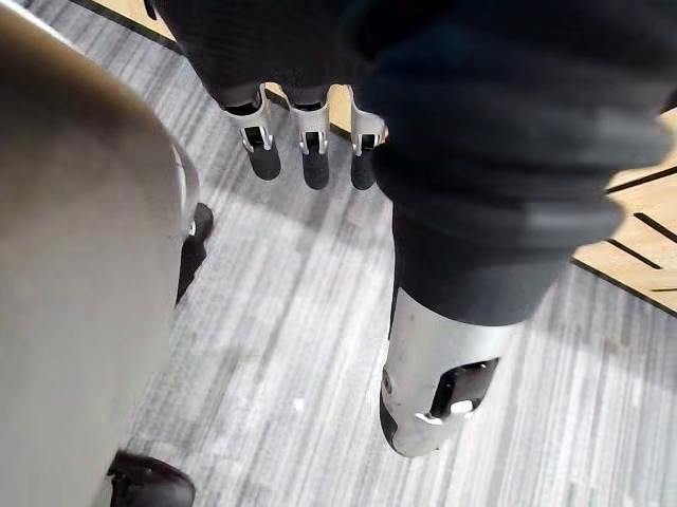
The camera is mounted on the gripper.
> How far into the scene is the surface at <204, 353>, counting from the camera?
Roughly 553mm from the viewpoint.
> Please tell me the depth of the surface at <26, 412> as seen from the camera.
Depth: 98mm.
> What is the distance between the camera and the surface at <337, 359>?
615mm from the camera.
